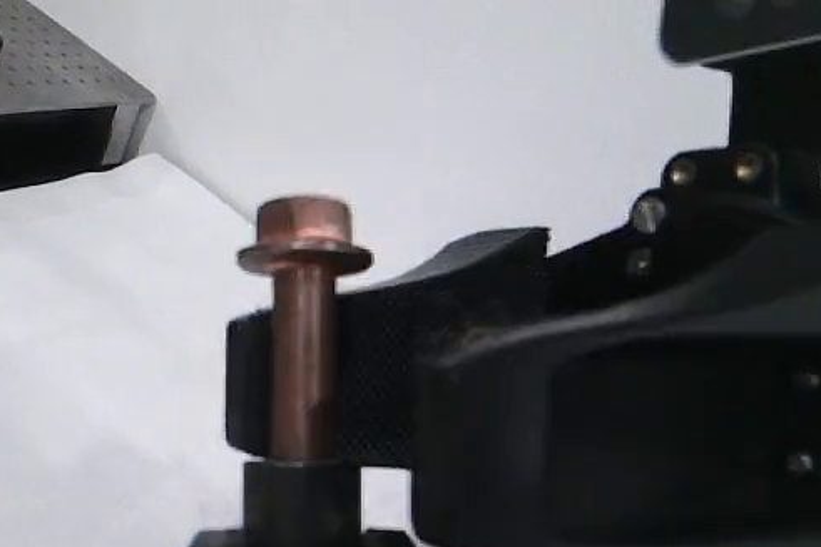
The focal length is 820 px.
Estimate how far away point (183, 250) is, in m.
0.786
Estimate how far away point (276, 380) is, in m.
0.114
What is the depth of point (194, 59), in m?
0.848
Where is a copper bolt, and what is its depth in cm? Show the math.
Position in the image: (301, 250)
Edges: (295, 198), (334, 432)
Apparent size = √((334 − 295)² + (432 − 198)²) = 237 px
True size ≈ 3.2 cm
Distance from the camera = focal length × true size / apparent size = 820 × 3.2 / 237 = 11.1 cm
